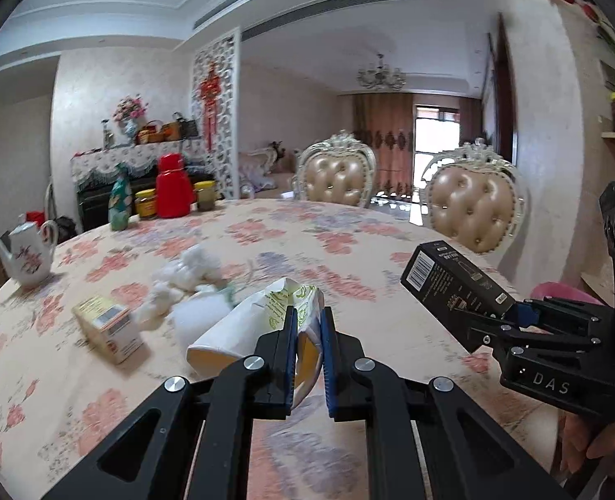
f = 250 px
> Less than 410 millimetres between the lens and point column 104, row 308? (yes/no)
Yes.
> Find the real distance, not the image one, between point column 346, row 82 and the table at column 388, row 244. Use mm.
About 5110 millimetres.
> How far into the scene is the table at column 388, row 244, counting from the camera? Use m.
About 0.60 metres.
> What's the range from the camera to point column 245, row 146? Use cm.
About 352 centimetres.
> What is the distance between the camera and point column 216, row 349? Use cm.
About 10 centimetres.
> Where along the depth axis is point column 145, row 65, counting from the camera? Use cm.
About 193 centimetres.
